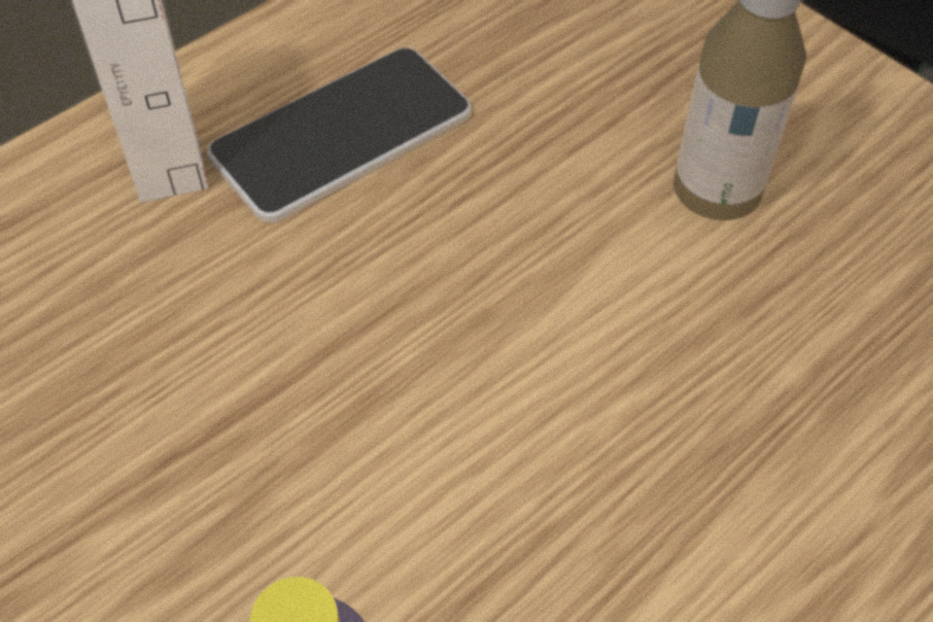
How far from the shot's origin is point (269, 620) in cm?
39.8

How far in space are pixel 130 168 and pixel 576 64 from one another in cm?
29.2

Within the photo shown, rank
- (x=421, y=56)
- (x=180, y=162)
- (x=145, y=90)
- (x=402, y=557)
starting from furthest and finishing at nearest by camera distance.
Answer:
(x=421, y=56), (x=180, y=162), (x=145, y=90), (x=402, y=557)

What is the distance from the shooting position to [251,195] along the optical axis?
681 mm

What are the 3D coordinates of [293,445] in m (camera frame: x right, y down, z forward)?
(-0.088, 0.069, 0.594)

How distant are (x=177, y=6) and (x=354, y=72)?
54.29 inches

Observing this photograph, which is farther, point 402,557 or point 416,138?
point 416,138

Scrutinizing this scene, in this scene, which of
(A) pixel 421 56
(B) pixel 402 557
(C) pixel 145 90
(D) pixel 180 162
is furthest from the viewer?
(A) pixel 421 56

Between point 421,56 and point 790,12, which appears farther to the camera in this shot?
point 421,56

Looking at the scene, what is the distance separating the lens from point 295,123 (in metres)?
0.716

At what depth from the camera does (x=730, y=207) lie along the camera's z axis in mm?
673

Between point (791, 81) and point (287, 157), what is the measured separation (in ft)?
0.965

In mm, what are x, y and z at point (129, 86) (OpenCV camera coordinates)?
(-179, -119, 617)

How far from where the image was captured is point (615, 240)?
2.211 ft

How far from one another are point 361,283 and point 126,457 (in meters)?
0.158

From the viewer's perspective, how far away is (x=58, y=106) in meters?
1.858

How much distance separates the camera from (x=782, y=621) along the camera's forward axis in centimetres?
54.1

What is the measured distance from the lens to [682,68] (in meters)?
0.758

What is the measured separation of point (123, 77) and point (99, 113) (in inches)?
5.13

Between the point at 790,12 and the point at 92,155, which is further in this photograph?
the point at 92,155

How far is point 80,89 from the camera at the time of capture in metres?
1.880

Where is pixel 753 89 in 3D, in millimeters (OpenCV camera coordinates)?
(148, -114, 599)

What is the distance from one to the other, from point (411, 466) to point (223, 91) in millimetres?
297
